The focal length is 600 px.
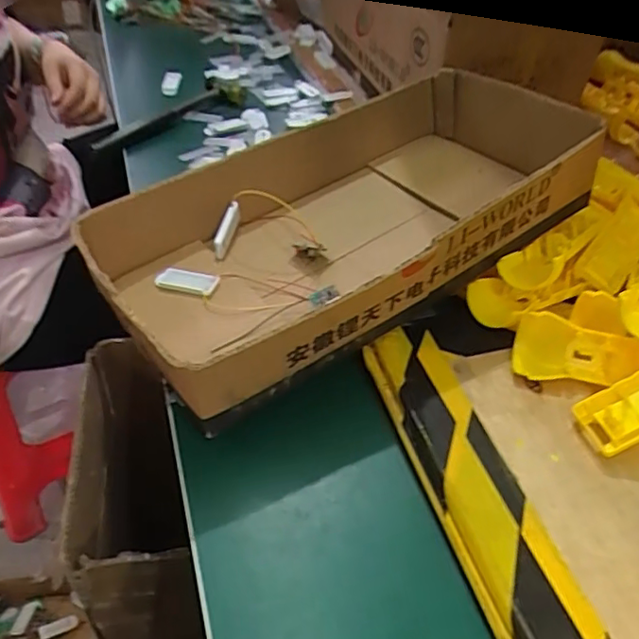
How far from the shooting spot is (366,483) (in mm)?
409

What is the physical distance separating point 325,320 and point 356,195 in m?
0.227

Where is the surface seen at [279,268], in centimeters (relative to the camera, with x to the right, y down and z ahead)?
(-3.7, -4.6, 54.4)

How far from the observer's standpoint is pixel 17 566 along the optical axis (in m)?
1.048

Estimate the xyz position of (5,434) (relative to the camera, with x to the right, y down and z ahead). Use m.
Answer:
(-0.516, 0.189, 0.980)

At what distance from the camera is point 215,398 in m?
0.388

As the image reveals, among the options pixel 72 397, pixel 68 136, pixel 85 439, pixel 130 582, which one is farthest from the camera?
pixel 72 397

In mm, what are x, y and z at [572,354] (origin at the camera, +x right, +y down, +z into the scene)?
(200, 28, 471)

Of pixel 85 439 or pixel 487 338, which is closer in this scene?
pixel 487 338

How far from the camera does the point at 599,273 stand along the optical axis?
53.5 cm

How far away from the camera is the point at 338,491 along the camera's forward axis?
0.405 m

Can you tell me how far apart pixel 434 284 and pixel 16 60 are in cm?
66.9

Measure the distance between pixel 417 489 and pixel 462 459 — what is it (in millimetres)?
38

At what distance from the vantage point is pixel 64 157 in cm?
92.1

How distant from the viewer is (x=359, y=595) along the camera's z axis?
355 millimetres

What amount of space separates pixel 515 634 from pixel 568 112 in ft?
1.439

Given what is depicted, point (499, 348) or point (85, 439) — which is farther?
point (85, 439)

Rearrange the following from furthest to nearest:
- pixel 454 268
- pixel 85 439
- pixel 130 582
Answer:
1. pixel 85 439
2. pixel 130 582
3. pixel 454 268

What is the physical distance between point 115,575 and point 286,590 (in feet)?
0.885

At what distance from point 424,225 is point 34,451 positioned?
78.6 cm

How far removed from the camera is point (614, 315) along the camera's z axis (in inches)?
19.32

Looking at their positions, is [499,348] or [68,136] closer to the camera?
[499,348]

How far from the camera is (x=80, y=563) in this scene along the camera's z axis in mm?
538
